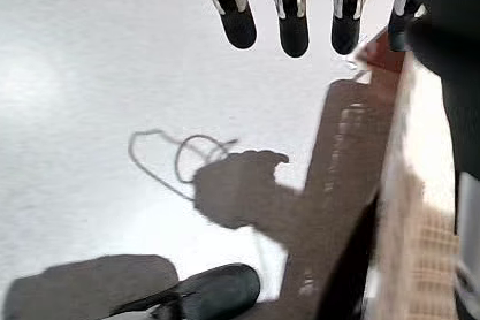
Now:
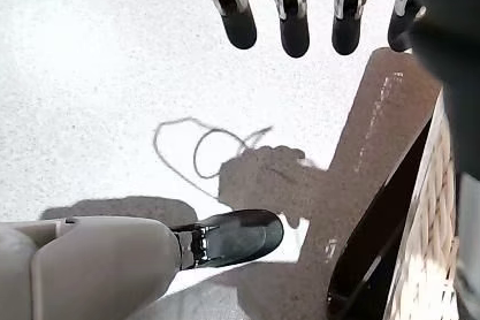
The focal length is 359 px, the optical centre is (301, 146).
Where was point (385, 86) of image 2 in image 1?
[344, 119]
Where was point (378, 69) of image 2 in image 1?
[336, 101]
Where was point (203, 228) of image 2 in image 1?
[181, 295]
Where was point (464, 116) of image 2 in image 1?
on the gripper
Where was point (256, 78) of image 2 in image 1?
[215, 130]
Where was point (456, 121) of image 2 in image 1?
on the gripper
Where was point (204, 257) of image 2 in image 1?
out of view
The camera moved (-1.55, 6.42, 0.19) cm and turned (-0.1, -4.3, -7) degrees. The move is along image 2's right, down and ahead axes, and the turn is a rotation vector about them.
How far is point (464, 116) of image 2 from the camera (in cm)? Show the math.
Match in image 1: it moves with the camera, so can't triangulate
Estimated depth ≈ 6.3 cm
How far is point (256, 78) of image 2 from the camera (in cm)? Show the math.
Match in image 1: (215, 130)
Lens distortion: small
With the camera's turn undone = (215, 130) rotated by (0.1, 4.3, 7) degrees = (246, 121)
Parallax in y = 121 − 78 = 43 px
Pixels from centre = 121 − 146 = -25 px
Depth = (focal length × move down − pixels from centre × move ahead) / parallax = (359 × 6.42 − (-25) × 0.19) / 43 = (2304.78 − (-4.75)) / 43 = 2309.53 / 43 = 53.7 cm
